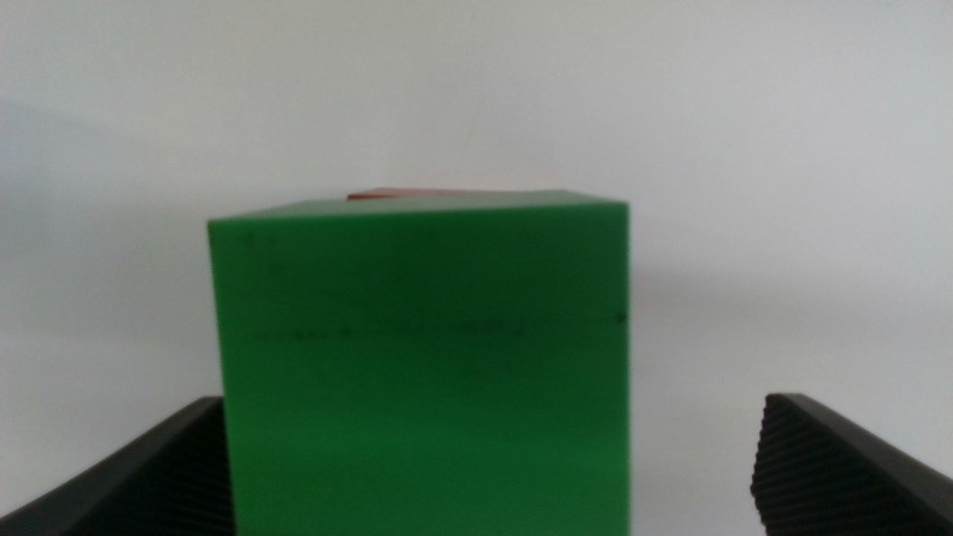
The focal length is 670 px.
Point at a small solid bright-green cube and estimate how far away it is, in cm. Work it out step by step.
Pixel: (425, 311)
Endpoints: (222, 363), (626, 363)
Size in the image = 626 - 222 = 404 px
Actual size: about 5.2 cm
Depth = focal length * actual size / size in the image = 670 * 5.2 / 404 = 8.6 cm
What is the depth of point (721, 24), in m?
0.173
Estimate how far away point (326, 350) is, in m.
0.084
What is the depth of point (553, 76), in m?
0.171
